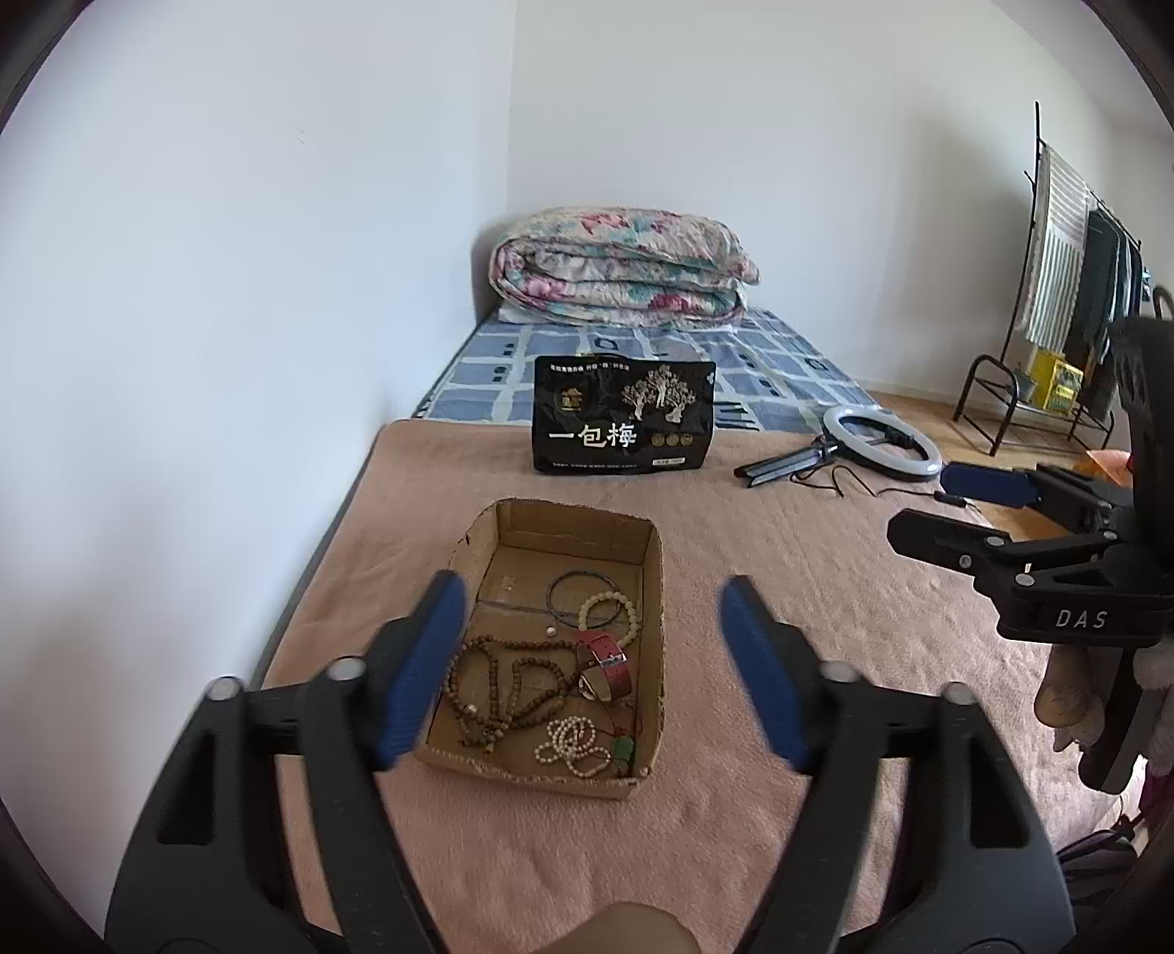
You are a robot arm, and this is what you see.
Quick question, how long is the black snack bag in centimetres? Round it. roughly 24 cm
Measure the width of the black snack bag from the image. Measure in centimetres. Round it. roughly 15 cm
Estimate the true distance between the folded floral quilt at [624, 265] and the red watch at [604, 664]. Measure in centimetres. Round it. roughly 108 cm
Figure out whether the black snack bag or the red watch is nearer the camera. the red watch
What distance is the folded floral quilt from the camera at in centimetres? Round it. roughly 114 cm
